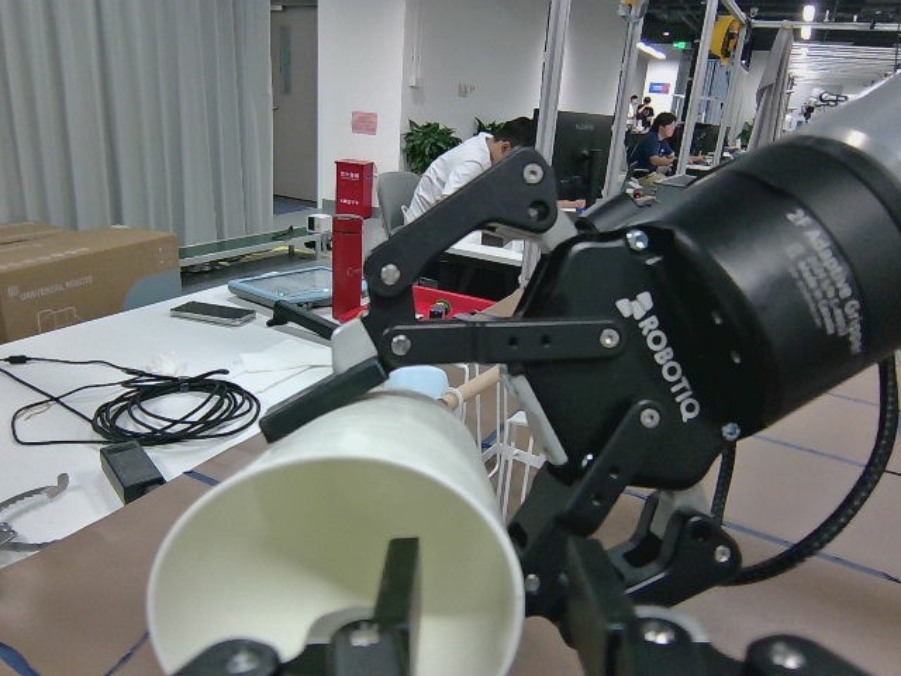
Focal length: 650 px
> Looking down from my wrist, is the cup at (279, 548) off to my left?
yep
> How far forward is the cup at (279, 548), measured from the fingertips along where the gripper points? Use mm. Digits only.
35
